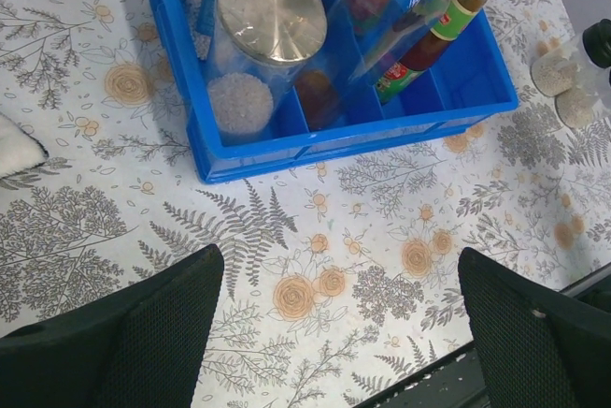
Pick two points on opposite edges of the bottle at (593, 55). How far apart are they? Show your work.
Actual size ≈ 6.1 cm
Edges: (579, 33), (602, 70)
Size in pixels = sqrt((602 - 579)^2 + (70 - 33)^2) = 44 px
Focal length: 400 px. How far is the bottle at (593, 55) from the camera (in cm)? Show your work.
Distance from the camera = focal length * actual size / size in pixels = 400 * 6.1 / 44 = 55.5 cm
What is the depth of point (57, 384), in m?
0.062
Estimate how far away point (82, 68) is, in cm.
33.4
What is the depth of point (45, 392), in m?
0.060
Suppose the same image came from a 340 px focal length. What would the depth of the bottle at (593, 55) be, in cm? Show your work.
Distance from the camera = focal length * actual size / size in pixels = 340 * 6.1 / 44 = 47.1 cm
